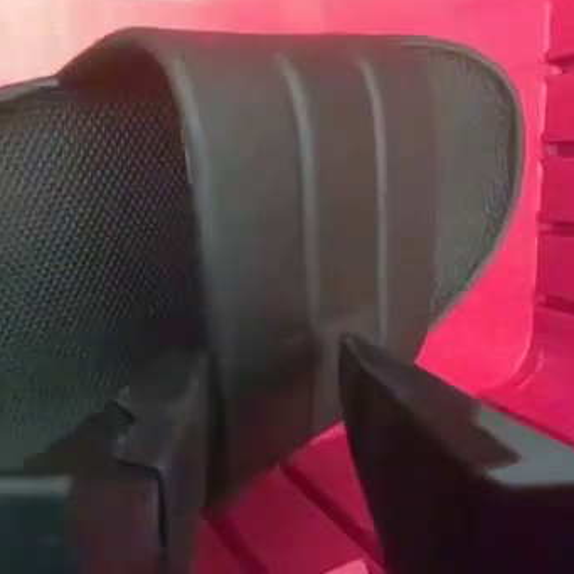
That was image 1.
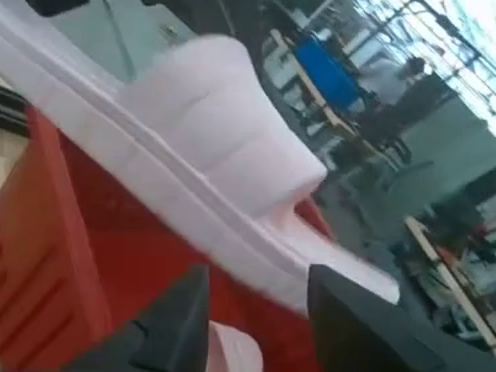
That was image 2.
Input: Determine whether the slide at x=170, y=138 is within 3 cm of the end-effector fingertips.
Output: no
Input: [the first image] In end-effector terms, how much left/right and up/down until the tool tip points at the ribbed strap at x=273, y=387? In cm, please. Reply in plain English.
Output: Move 0.2 cm to the right and 0.4 cm down.
